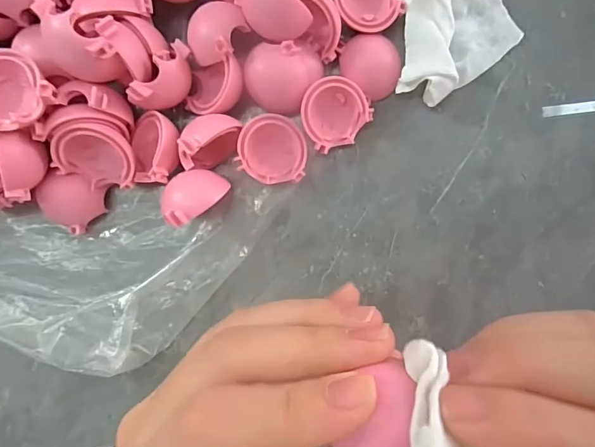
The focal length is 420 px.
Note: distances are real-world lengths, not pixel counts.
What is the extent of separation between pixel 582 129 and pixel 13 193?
24.9 centimetres

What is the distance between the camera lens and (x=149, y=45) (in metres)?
0.174

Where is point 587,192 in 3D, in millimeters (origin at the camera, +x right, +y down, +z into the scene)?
(144, -15, 189)

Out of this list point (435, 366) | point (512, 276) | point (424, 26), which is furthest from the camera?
point (512, 276)

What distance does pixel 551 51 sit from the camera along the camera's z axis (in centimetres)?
18.8

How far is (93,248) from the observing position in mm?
205

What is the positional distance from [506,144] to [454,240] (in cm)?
5.3

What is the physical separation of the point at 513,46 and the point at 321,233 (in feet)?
0.418

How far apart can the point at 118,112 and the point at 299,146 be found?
7.3 centimetres

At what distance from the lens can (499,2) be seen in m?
0.184

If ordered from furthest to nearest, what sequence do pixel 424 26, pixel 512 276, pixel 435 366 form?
pixel 512 276
pixel 424 26
pixel 435 366

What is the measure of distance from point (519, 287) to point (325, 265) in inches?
3.84

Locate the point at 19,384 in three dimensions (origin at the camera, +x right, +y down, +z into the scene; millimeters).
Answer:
(-124, 74, 212)

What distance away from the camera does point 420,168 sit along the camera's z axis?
0.642 feet

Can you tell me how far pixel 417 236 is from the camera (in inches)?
7.75

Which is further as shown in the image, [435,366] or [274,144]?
[274,144]

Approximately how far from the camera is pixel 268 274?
20.3 cm

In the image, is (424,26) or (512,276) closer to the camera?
(424,26)

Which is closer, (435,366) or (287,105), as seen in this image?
(435,366)

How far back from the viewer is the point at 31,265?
0.683 feet

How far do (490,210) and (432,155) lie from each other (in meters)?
0.039

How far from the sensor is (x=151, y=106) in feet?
0.591

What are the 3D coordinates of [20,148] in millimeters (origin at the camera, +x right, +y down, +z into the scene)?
(-103, -29, 178)
